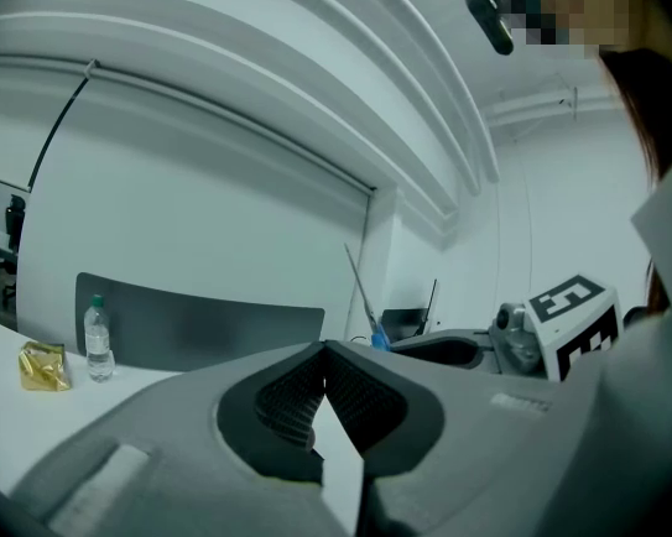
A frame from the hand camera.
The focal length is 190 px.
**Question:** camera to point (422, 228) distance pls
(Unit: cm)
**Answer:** 150.5 centimetres

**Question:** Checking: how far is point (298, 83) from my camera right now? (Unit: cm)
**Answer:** 63.7 centimetres

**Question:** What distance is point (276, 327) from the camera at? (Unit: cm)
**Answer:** 62.3 centimetres

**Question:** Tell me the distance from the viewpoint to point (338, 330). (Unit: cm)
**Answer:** 118.7 centimetres

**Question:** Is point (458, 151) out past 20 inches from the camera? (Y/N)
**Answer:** Y

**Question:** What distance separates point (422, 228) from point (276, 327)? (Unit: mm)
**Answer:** 1407 millimetres

